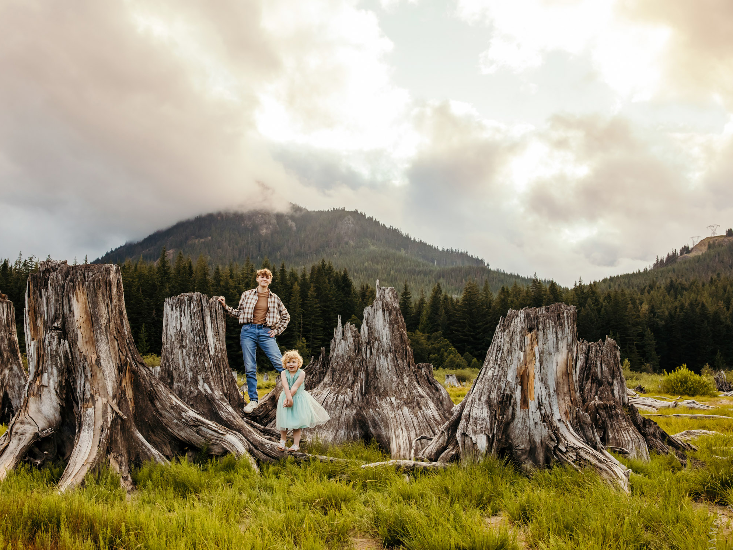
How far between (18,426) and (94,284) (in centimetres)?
193

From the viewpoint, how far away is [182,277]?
68117 mm

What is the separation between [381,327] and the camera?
26.5ft

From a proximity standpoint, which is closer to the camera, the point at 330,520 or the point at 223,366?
the point at 330,520

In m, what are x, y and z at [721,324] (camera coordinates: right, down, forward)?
(63.35, 9.07, 78.39)

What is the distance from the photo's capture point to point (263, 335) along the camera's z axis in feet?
26.3

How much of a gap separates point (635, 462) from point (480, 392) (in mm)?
2257

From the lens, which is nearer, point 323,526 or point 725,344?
point 323,526

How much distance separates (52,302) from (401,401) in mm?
5507

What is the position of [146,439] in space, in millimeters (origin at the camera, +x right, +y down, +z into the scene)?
(-2953, 2213, 5305)

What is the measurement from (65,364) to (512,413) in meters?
5.82

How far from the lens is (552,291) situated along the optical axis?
270ft

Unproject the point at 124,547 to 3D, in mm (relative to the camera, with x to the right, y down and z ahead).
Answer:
(-1763, 1989, 2852)

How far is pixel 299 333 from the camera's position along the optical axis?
63.0m

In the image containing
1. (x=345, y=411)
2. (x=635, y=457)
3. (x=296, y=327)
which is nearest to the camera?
(x=635, y=457)

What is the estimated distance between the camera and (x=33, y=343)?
16.3ft

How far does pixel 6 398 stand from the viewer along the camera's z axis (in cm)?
907

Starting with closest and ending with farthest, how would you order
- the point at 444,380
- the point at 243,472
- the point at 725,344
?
the point at 243,472, the point at 444,380, the point at 725,344

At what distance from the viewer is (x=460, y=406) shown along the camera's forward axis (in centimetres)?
611

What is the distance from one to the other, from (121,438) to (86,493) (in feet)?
3.77

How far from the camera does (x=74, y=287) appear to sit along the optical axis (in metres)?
4.90

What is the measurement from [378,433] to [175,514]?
4092mm

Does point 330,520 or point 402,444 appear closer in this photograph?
point 330,520
